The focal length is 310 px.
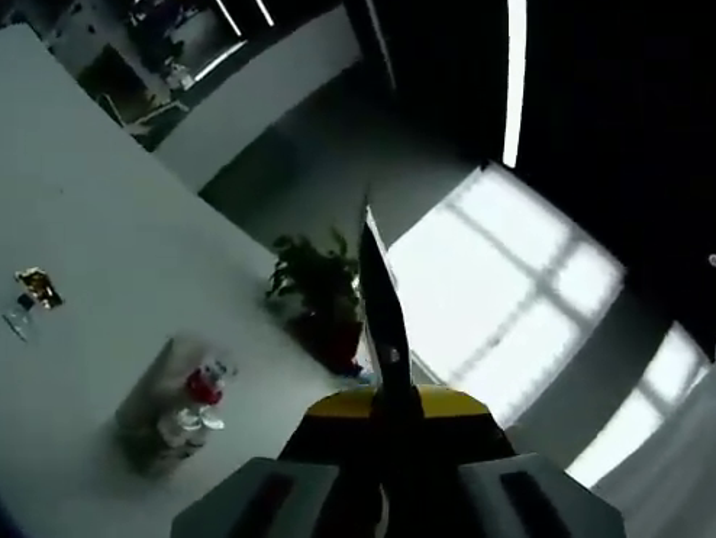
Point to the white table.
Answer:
[26,231]

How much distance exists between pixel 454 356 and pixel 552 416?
964 millimetres

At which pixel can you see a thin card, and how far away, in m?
[381, 318], 0.104 m

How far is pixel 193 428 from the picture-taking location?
22.7cm

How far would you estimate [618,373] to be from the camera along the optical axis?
5.543 feet

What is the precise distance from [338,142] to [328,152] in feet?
0.55

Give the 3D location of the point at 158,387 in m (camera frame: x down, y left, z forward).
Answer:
(0.112, 0.188, 0.226)

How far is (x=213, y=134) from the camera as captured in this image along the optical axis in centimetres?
249.1

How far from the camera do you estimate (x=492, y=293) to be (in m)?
2.31

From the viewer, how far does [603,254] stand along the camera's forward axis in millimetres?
2028

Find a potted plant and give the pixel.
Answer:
(316, 289)

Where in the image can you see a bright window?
(490, 289)

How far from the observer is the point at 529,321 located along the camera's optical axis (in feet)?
6.97

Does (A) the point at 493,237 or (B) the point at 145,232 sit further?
(A) the point at 493,237

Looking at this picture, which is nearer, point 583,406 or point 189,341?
point 189,341

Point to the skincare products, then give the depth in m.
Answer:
(174,405), 0.239 m

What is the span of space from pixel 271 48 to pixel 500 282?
289.9cm

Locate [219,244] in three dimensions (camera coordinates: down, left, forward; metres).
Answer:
(-0.081, 0.510, 1.042)

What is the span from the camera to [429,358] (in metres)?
2.31

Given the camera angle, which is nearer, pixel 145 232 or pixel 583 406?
pixel 145 232

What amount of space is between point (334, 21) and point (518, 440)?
4.03 m

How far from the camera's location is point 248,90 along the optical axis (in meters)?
2.38
